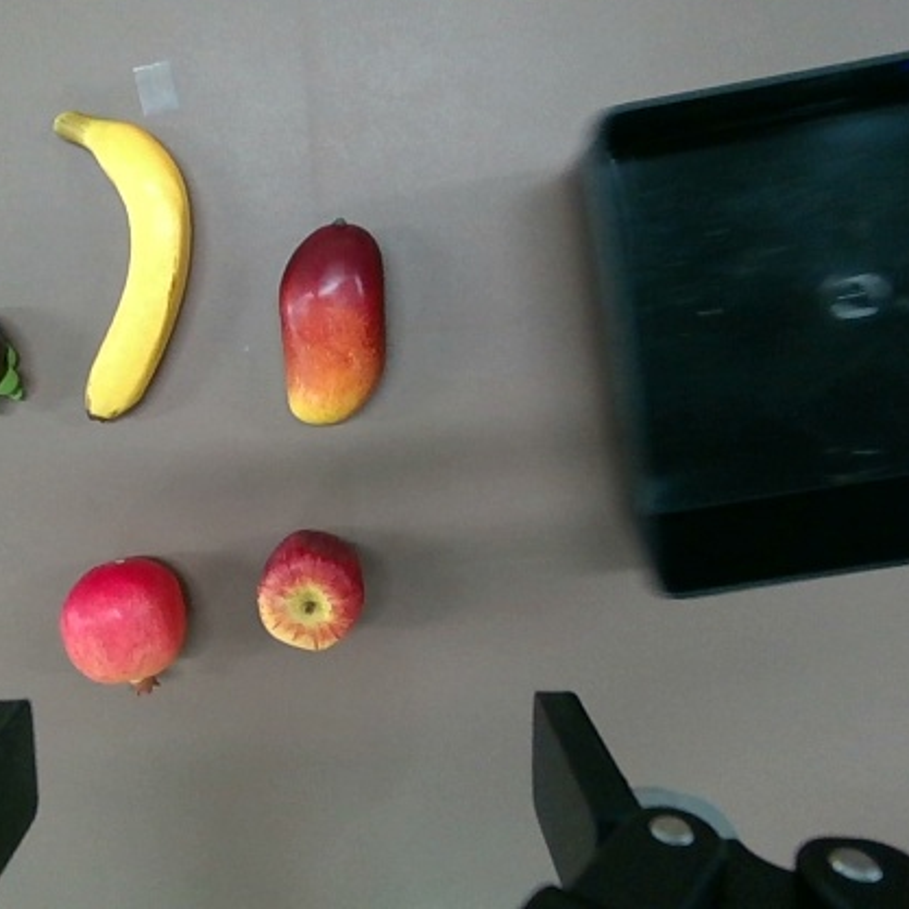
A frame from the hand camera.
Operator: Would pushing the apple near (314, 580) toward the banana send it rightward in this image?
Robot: No.
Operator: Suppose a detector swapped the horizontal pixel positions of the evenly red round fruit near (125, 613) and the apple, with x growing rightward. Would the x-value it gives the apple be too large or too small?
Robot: Too small.
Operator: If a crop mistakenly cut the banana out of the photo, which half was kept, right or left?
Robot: Right.
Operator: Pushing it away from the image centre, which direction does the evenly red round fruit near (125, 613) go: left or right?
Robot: Left.
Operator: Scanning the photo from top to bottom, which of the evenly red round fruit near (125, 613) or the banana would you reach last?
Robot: The evenly red round fruit.
